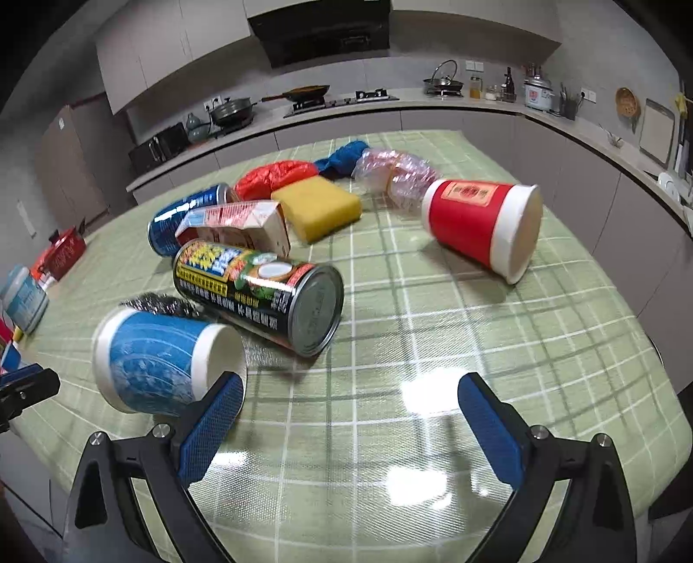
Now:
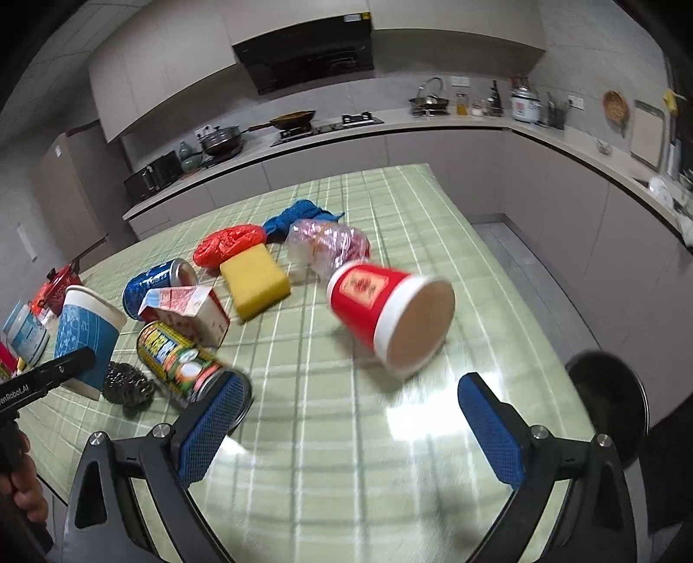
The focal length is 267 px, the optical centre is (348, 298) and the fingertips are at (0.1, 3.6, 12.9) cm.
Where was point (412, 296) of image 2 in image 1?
[528, 197]
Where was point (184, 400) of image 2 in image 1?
[264, 311]
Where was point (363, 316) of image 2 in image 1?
[476, 217]
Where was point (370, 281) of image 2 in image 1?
[479, 187]
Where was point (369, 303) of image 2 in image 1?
[483, 203]
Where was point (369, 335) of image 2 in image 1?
[482, 237]
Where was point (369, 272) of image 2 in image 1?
[471, 183]
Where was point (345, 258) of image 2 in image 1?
[426, 182]
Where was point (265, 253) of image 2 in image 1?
[325, 182]
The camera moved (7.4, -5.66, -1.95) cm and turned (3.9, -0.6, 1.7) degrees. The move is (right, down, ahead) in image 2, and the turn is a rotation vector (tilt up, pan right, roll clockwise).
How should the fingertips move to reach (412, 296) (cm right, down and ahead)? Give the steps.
Same point in image 1: (528, 197)
Lens distortion: too large to triangulate
Depth ≈ 15.2 cm
Right of the camera = (x - centre x) * depth / focal length = (412 - 348) * 15.2 / 267 = 3.6 cm
Down from the camera = (y - centre y) * depth / focal length = (296 - 298) * 15.2 / 267 = -0.1 cm
From the fingertips = (right, down, depth) - fingertips = (3.6, -0.1, 15.2) - (0.1, 3.6, 12.9) = (3.5, -3.7, 2.3) cm
Between the fingers? no
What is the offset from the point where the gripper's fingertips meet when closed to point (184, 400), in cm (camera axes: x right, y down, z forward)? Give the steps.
Same point in image 1: (264, 311)
Lens distortion: too large to triangulate
Depth ≈ 15.5 cm
Right of the camera ≈ -11.8 cm
Down from the camera ≈ 7.4 cm
From the fingertips = (right, down, depth) - fingertips = (-11.8, 7.4, 15.5) - (0.1, 3.6, 12.9) = (-11.9, 3.8, 2.6) cm
Between the fingers? no
